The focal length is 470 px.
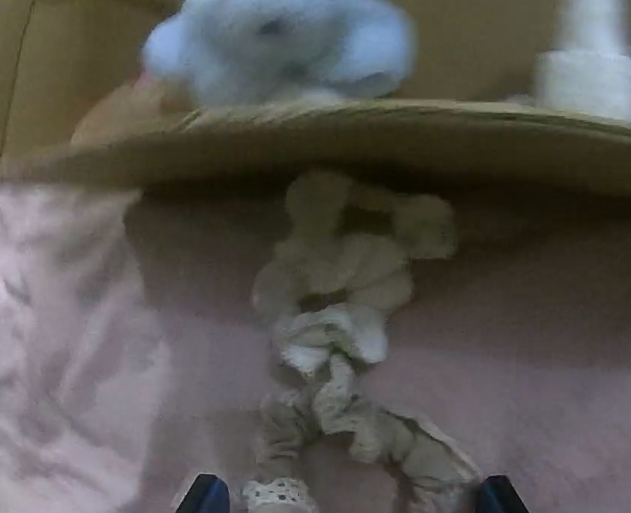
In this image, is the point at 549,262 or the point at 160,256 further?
the point at 160,256

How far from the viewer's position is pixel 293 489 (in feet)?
0.373

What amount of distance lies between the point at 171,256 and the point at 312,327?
0.072m

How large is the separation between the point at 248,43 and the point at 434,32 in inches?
2.91

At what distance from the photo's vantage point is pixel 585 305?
104 millimetres

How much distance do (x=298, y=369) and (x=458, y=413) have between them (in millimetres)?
44

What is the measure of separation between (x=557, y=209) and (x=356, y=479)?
0.304 feet

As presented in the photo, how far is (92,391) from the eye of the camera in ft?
0.535

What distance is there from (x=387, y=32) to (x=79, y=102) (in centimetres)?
11.9

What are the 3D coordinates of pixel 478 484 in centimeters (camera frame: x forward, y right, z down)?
(9.7, 4.0, 5.4)

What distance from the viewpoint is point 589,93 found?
0.295 feet

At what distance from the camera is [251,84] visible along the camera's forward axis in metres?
0.113

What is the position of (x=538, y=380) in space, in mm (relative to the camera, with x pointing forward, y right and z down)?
(102, 55, 29)

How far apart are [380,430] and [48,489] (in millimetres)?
156

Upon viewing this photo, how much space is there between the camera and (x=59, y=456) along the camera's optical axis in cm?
16.4

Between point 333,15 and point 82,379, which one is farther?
point 82,379

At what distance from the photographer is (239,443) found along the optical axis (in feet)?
0.429

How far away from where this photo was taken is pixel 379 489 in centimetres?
10.8

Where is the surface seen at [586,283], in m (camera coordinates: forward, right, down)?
(0.106, 0.070, 0.004)

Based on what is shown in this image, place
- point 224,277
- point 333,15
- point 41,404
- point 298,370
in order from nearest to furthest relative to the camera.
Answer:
point 333,15 < point 298,370 < point 224,277 < point 41,404

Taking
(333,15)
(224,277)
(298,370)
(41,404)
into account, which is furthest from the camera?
(41,404)

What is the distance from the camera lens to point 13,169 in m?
0.099
